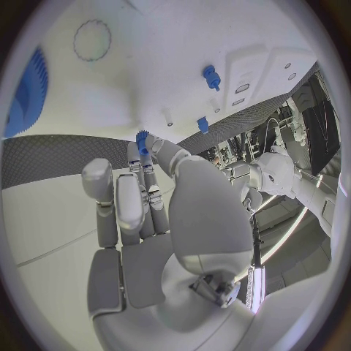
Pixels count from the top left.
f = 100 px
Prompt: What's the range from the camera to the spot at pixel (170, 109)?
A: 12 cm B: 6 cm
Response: A

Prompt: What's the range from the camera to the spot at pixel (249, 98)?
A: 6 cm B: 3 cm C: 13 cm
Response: C

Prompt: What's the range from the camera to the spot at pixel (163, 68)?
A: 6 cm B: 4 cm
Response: A

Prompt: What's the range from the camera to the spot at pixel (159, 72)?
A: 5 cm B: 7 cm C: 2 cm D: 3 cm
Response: B

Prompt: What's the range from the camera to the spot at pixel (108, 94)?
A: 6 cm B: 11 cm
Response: A

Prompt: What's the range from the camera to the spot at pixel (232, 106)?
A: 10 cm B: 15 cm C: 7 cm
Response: B

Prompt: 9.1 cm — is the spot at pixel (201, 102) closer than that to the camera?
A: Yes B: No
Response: B

